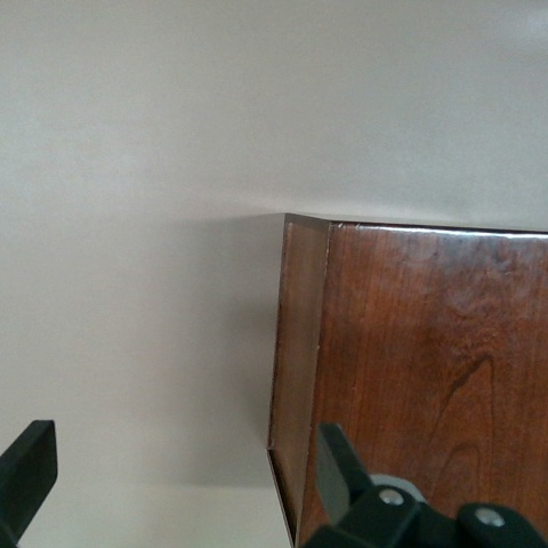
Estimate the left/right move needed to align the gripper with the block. 20.4 centimeters to the right.
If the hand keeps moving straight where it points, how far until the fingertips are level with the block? About 23.5 centimeters.
